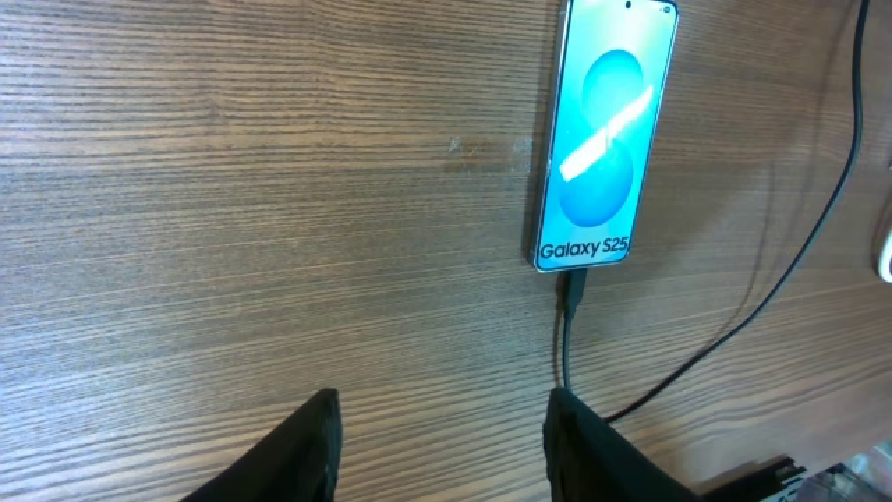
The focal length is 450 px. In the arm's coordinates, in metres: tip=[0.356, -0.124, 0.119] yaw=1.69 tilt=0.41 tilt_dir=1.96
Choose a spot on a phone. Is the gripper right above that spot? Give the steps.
Phone: at (618, 32)
Going straight down, the gripper lands at: (335, 232)
Offset right in the picture ~ 0.143 m
Offset up in the picture ~ 0.091 m
Picture right, in the arm's axes = (cos(yaw), sin(yaw)) = (cos(1.69), sin(1.69)) = (-0.119, 0.993)
Picture up, in the arm's axes = (-sin(yaw), cos(yaw)) = (-0.993, -0.119)
Move = offset right * picture right + offset up * picture up = 0.143 * (-0.119, 0.993) + 0.091 * (-0.993, -0.119) = (-0.107, 0.131) m
Goal = tip + move = (0.356, -0.124) + (-0.107, 0.131) = (0.249, 0.007) m
Length of the move = sqrt((-0.107)**2 + 0.131**2) = 0.169 m
Lined up (within 0.02 m)? 0.169 >= 0.02, so no
